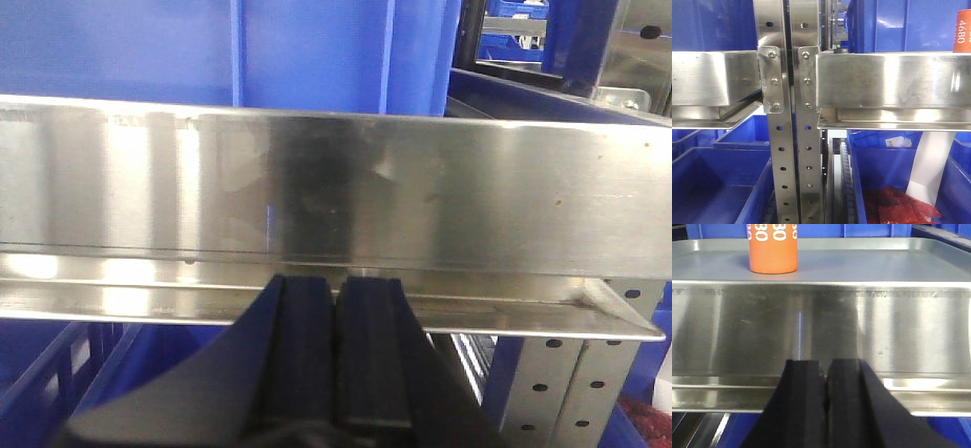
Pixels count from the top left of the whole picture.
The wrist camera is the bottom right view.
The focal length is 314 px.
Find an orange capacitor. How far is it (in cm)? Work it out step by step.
Pixel: (772, 225)
Endpoints: (747, 228), (796, 226)
Size in pixels = √((796 - 747)² + (228 - 226)²) = 49 px
Actual size ≈ 4.4 cm
Distance = focal length · actual size / size in pixels = 314 · 4.4 / 49 = 28.2 cm
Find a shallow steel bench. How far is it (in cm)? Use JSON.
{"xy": [873, 325], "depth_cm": 19.2}
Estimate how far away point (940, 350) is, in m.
0.20
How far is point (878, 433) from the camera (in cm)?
7.5
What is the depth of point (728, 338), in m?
0.20
